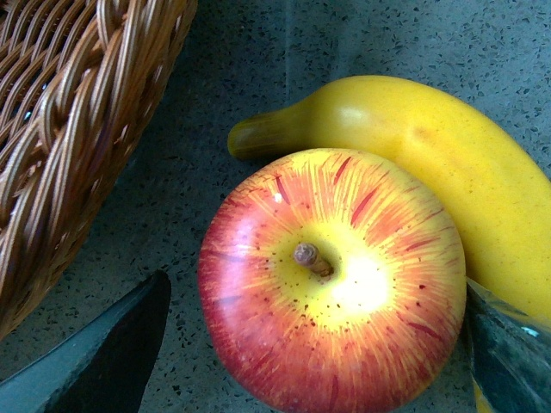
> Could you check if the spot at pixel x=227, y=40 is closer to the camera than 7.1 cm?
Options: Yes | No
No
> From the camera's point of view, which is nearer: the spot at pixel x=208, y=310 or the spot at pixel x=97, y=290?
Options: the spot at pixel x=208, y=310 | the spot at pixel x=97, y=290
the spot at pixel x=208, y=310
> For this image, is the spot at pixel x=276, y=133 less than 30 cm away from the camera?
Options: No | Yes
Yes
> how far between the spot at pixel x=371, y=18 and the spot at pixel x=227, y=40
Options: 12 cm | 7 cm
7 cm
